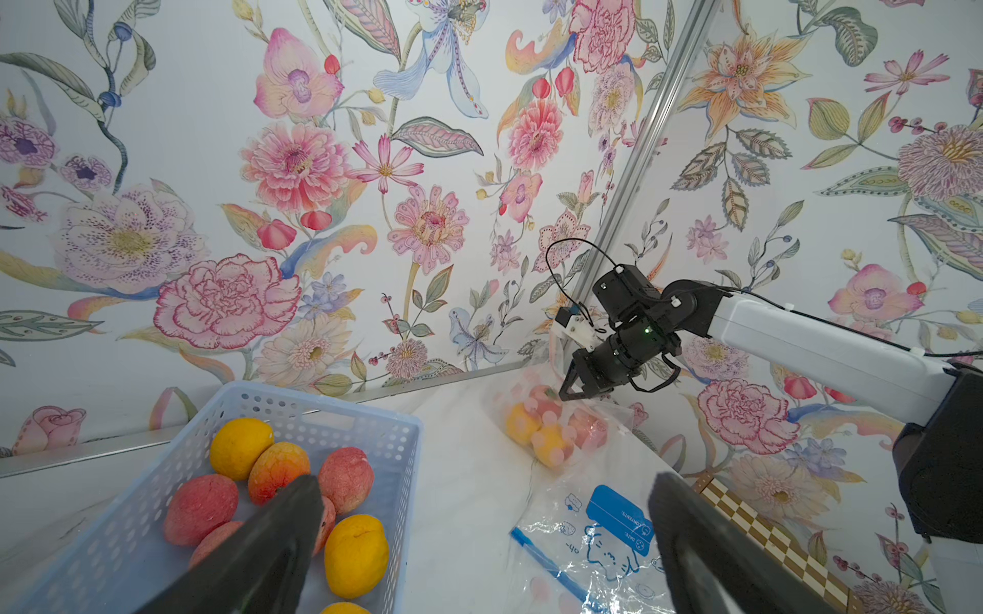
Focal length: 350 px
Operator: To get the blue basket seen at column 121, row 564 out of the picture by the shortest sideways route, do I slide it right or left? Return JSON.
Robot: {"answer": "left"}
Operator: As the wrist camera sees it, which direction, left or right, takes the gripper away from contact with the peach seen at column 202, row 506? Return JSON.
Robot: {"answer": "right"}
